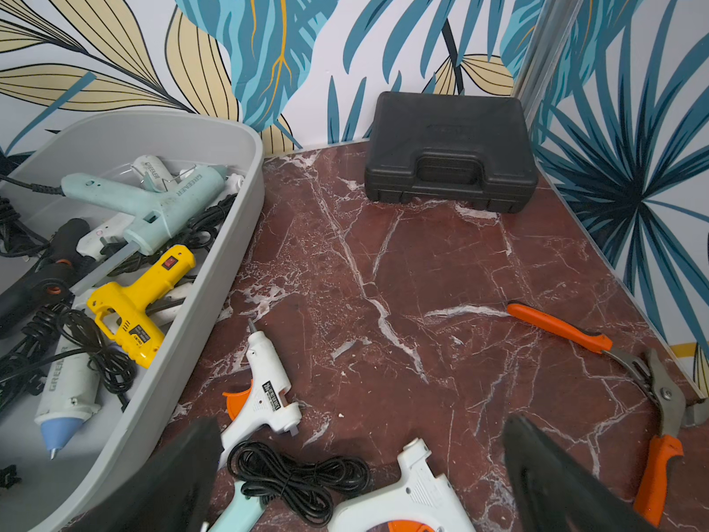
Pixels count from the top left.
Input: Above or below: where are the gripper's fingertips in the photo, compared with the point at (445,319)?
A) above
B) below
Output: B)
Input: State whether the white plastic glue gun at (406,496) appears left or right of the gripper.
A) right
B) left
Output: A)
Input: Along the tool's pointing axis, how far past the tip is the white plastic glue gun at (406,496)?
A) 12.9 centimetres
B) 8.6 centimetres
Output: B)
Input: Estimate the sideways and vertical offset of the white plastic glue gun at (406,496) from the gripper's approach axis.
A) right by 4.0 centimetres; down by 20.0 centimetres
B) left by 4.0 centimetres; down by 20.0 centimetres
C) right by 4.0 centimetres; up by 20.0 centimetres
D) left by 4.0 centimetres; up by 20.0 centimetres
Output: A)
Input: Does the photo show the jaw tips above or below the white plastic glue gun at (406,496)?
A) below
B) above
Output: B)
